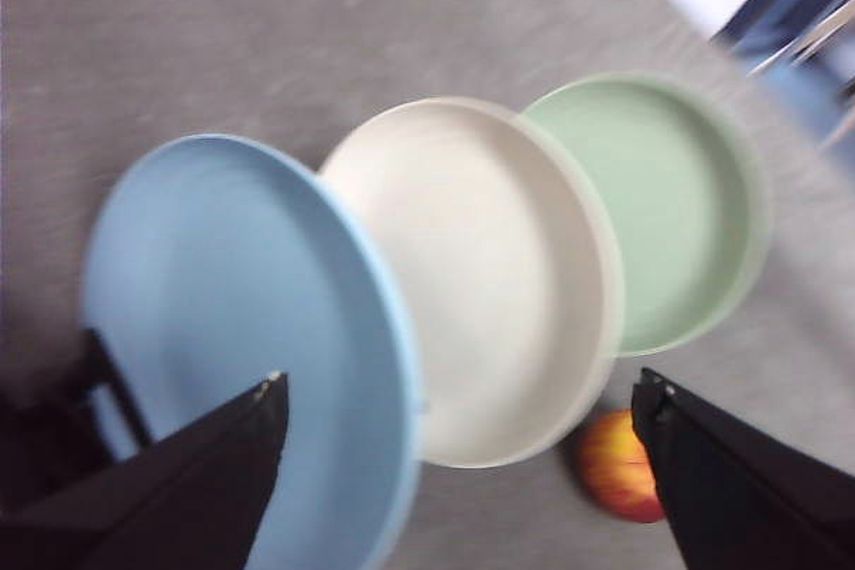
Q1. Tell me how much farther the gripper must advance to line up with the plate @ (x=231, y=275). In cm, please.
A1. Approx. 16.0 cm.

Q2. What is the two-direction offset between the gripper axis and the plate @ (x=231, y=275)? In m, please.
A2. 0.107 m left, 0.037 m down.

